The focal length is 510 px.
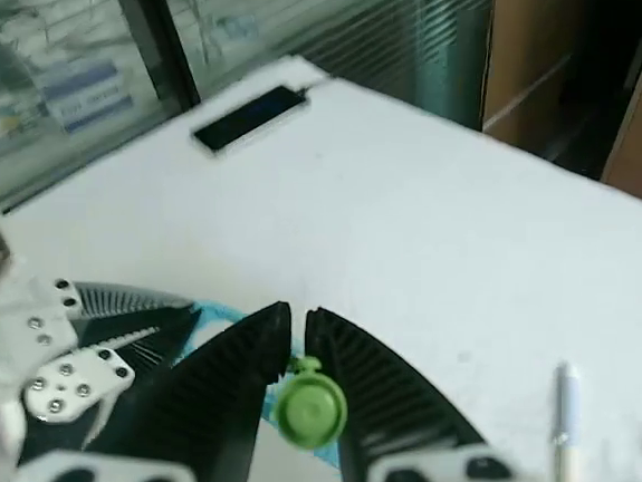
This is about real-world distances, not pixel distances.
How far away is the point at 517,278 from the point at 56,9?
0.623m

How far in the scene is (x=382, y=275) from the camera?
0.519 metres

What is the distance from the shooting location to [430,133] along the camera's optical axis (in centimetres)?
64.7

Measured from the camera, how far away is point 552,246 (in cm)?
51.5

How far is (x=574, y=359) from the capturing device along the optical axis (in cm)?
43.4

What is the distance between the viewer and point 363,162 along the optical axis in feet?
2.080

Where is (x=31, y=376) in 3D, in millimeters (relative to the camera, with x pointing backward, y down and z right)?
(-169, 46, -97)

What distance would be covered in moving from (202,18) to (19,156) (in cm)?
32.0

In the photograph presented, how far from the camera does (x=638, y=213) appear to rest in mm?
527

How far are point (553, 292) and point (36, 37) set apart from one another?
2.174 feet

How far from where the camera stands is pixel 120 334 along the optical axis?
20.7 centimetres

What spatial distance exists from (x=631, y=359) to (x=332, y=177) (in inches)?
14.10

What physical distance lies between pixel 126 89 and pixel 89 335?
0.614 meters

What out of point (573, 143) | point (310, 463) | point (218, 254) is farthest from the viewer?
point (573, 143)

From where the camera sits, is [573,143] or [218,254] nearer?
[218,254]

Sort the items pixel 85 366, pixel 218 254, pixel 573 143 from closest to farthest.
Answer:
pixel 85 366 < pixel 218 254 < pixel 573 143

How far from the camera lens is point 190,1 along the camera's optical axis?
70.6 centimetres

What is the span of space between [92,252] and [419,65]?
2.559 ft

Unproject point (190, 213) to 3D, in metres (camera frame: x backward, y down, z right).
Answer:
(-0.600, -0.033, -0.156)

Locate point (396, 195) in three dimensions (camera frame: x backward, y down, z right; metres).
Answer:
(-0.590, -0.053, 0.088)

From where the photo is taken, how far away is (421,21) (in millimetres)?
1004

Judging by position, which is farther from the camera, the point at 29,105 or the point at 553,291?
the point at 29,105

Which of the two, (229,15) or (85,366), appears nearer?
(85,366)
